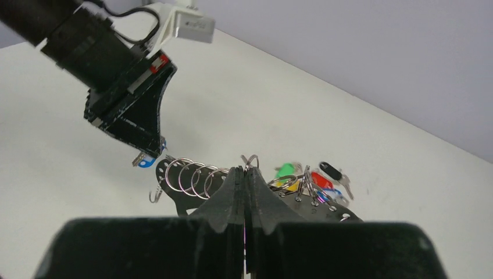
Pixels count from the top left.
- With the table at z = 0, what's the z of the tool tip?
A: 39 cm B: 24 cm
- B: 24 cm
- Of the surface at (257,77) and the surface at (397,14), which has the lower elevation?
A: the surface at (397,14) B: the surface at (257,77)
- B: the surface at (257,77)
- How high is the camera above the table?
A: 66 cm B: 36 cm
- B: 36 cm
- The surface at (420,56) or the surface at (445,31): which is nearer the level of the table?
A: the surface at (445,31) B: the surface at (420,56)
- B: the surface at (420,56)
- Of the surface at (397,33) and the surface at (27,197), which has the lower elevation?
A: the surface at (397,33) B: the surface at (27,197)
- B: the surface at (27,197)
